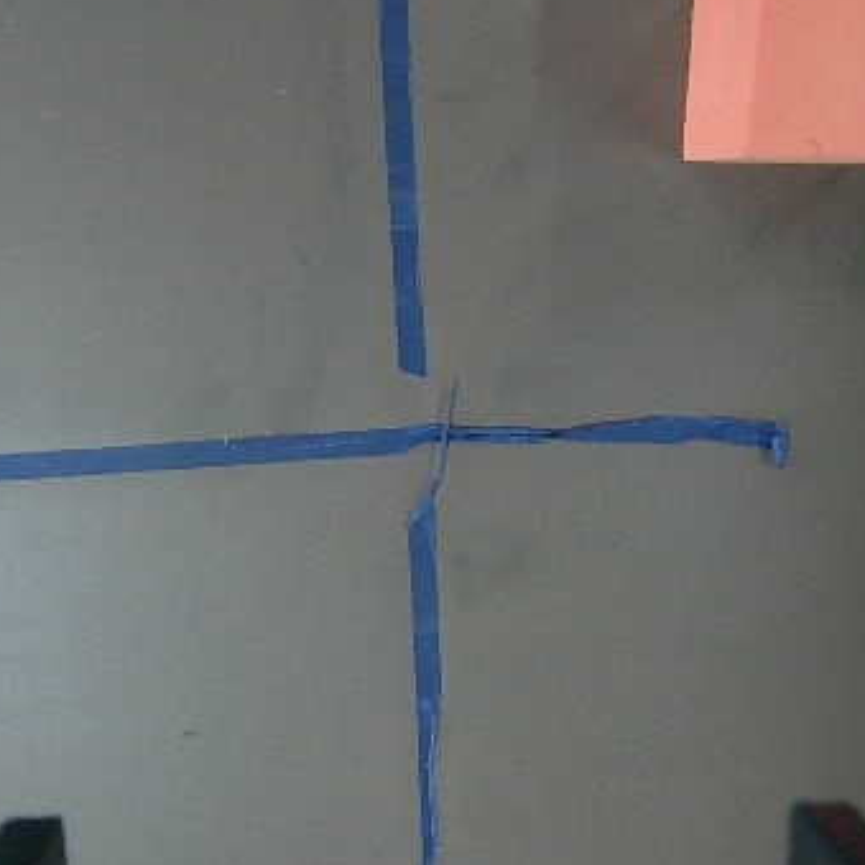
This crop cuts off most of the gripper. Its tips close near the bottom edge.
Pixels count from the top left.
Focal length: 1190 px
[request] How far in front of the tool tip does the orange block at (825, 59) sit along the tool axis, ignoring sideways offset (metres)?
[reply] 0.205 m
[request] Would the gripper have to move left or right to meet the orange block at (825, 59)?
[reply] Right
